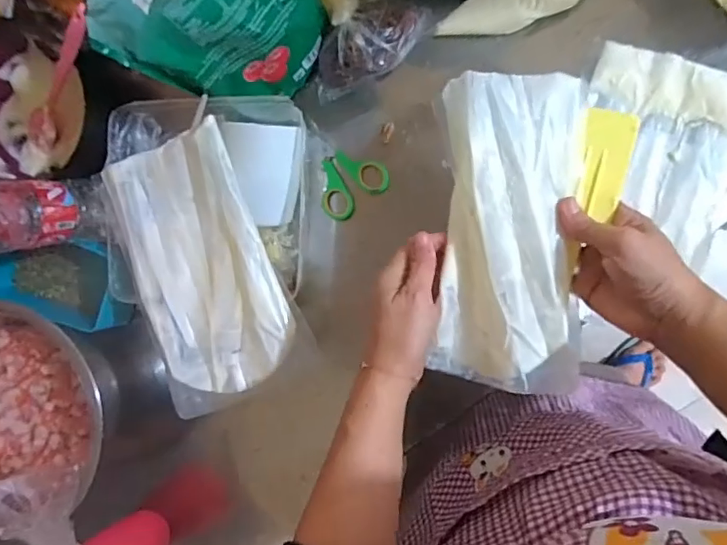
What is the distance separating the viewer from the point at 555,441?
1.382 ft

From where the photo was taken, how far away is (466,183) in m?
0.397

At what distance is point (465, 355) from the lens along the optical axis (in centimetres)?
44.5

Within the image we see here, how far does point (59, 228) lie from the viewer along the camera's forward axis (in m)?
0.476

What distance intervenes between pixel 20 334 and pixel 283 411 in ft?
1.039

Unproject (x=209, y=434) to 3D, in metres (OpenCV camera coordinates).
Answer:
(-0.192, 0.204, 0.654)

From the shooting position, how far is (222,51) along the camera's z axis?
17.85 inches

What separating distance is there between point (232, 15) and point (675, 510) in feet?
1.561

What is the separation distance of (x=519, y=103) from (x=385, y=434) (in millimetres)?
259

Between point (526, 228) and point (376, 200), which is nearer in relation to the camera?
point (526, 228)

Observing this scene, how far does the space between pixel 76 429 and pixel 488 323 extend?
17.70 inches

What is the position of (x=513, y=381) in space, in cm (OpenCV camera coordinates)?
(12.1, 8.8, 41.6)

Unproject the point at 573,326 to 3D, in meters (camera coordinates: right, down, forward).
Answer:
(0.165, 0.043, 0.407)

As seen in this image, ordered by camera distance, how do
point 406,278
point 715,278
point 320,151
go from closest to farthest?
point 406,278
point 320,151
point 715,278

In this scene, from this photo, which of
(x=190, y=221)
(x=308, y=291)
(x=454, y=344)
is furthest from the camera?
(x=308, y=291)

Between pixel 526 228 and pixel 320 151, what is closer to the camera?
pixel 526 228

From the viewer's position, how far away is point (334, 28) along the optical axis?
1.672 ft

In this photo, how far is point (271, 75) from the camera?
1.688ft

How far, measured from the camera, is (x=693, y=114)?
18.94 inches

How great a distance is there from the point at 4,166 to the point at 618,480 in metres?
0.639

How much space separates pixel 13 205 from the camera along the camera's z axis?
450 mm

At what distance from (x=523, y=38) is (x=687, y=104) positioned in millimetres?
167

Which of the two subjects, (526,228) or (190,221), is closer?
(526,228)
